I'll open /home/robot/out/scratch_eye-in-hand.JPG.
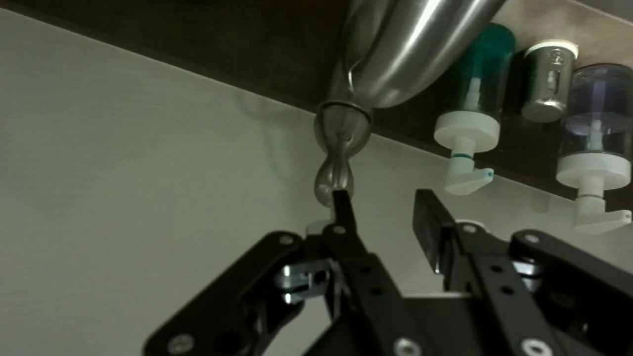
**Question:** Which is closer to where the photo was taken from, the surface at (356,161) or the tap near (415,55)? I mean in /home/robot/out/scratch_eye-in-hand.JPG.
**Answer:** tap near (415,55)

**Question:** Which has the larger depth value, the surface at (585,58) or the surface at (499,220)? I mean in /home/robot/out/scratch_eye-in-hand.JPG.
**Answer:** surface at (499,220)

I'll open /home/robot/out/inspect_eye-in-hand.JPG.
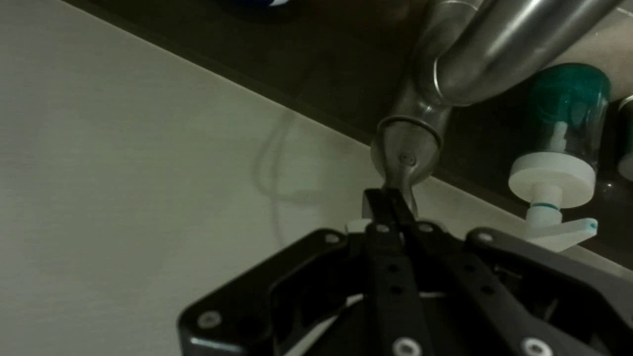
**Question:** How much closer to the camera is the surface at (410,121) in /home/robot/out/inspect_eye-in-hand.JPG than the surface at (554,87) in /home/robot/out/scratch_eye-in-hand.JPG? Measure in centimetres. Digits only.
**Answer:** 8.8

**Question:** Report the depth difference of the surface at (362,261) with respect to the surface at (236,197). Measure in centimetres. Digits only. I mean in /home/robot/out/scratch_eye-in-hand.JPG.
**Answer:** -29.9

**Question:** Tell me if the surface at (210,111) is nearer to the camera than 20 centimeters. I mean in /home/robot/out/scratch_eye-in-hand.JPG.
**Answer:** No

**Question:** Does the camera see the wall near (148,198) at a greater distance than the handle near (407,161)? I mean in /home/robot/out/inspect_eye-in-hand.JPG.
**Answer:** Yes

